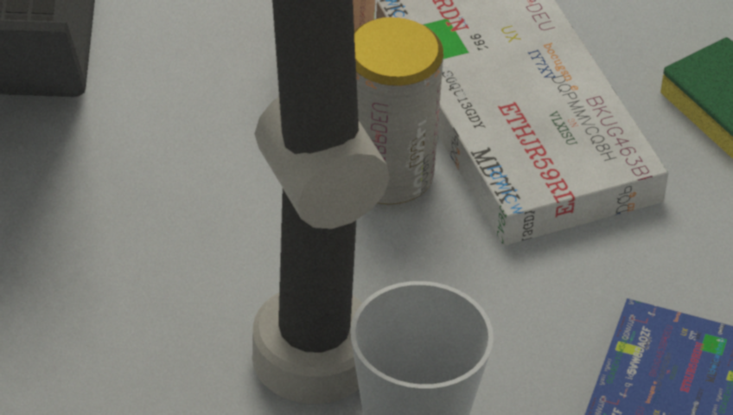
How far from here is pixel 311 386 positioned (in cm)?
199.5

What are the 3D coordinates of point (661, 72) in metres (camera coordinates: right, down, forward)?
(0.214, -0.098, 2.243)

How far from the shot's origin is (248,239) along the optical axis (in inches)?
83.14

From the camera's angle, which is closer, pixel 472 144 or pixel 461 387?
pixel 461 387

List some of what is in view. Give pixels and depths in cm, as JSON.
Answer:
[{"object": "box", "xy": [532, 118], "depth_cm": 216.2}]

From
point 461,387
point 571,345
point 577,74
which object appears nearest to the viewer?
point 461,387

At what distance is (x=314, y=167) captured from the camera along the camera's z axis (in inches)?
73.17

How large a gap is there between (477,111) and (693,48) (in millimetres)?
195

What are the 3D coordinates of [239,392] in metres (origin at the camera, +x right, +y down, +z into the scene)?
(-0.082, 0.121, 2.016)

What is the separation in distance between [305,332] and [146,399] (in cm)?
11.6

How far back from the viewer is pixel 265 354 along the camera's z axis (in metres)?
1.997

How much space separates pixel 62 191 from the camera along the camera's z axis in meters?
2.136

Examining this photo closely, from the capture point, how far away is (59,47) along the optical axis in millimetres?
2046

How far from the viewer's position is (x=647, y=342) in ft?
6.719

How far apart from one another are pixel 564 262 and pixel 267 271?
0.663 ft

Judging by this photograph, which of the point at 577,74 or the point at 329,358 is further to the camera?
the point at 577,74

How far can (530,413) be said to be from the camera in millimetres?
2014

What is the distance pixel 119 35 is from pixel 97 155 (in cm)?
12.3
